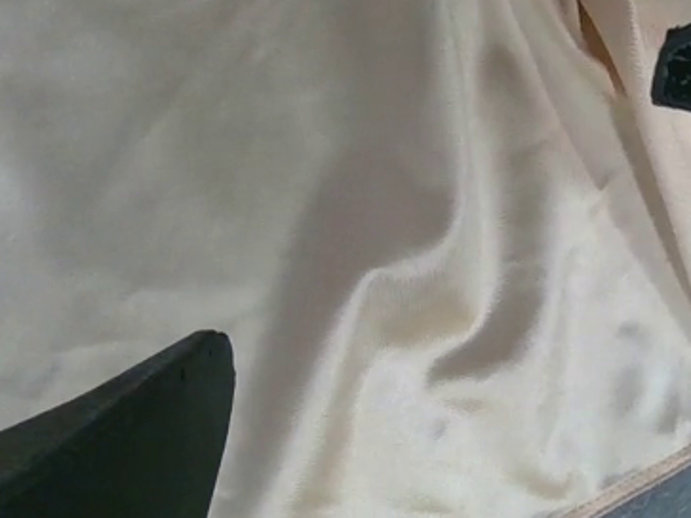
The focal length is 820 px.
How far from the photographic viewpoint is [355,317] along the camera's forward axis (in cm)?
24.8

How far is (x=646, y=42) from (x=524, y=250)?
8.0 centimetres

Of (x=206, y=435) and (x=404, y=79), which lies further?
(x=404, y=79)

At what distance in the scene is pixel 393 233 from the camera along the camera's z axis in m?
0.25

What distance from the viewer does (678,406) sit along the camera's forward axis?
0.947ft

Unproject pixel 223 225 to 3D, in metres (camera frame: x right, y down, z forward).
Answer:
(-0.032, -0.009, 0.233)

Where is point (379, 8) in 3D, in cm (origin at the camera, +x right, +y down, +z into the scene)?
(1.0, -7.1, 23.4)

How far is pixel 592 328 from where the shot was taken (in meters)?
0.27

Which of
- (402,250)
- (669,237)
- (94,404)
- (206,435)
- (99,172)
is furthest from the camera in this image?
(669,237)

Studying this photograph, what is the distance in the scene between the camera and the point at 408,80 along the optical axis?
240 mm

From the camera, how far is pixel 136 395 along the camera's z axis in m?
0.12

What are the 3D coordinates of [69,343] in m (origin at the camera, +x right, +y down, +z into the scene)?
(-0.070, 0.022, 0.227)

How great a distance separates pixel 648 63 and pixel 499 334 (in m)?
0.10

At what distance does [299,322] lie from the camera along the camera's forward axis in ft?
0.80

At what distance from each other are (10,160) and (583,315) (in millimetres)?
176

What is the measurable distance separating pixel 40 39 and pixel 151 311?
0.07 meters

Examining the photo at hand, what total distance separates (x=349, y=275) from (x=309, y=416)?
43 mm

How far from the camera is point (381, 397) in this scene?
0.26 metres

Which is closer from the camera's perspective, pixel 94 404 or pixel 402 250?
pixel 94 404

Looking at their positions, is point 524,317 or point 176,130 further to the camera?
point 524,317

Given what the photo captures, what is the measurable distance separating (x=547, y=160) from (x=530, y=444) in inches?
3.76

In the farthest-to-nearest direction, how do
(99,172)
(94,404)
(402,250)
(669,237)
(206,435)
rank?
(669,237) > (402,250) > (99,172) > (206,435) > (94,404)

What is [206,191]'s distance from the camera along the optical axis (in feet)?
0.75
